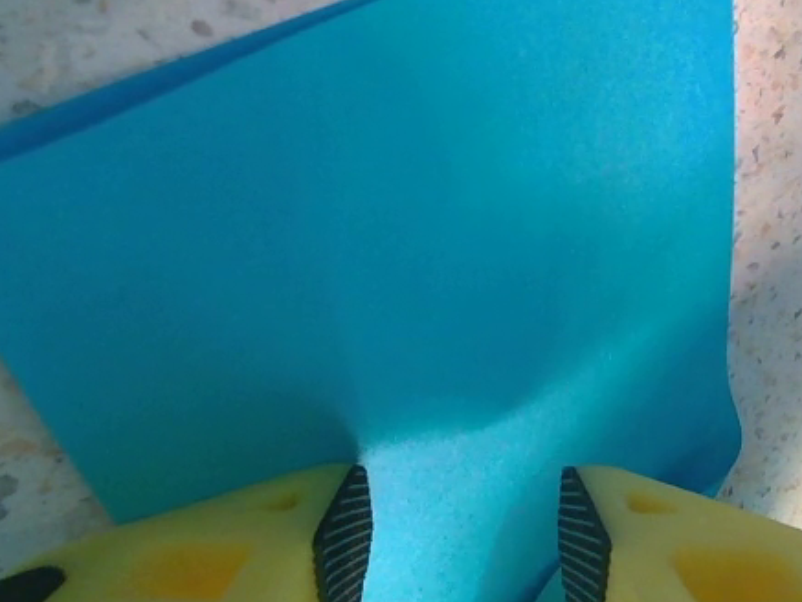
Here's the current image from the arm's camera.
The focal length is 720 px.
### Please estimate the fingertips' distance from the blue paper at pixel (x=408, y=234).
3.6 cm

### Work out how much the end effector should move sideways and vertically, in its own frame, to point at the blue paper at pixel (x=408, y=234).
left by 0.6 cm, then up by 3.5 cm

